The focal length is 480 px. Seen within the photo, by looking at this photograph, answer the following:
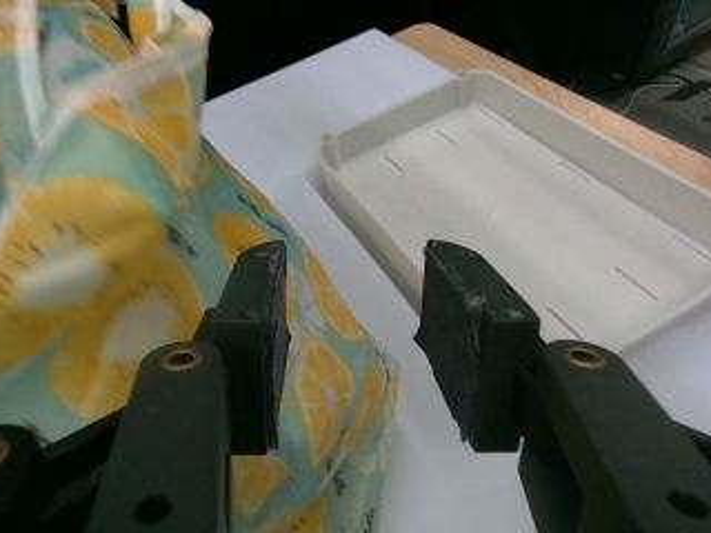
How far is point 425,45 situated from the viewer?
2.207ft

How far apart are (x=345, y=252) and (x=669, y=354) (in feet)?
0.814

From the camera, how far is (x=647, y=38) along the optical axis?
147.1cm

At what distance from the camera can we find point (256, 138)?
1.884ft

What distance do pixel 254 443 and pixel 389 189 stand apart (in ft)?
1.335

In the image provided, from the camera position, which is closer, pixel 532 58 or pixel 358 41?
pixel 358 41

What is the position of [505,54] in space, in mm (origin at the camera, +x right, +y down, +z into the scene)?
(510, -726, 1677)

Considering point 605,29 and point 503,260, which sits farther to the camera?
point 605,29

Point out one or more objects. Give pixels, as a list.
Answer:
- fabric [81, 267]

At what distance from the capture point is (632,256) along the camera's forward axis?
374 mm

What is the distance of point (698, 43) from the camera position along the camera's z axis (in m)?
1.673

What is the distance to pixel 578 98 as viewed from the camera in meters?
0.549

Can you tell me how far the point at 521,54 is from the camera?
164.4 centimetres

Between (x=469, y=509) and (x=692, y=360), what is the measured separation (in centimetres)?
17.2

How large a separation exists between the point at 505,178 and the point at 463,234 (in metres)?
0.078

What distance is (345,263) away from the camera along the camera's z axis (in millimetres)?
421

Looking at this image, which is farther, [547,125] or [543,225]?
[547,125]

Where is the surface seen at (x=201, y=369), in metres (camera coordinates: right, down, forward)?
(-0.022, 0.015, 0.068)
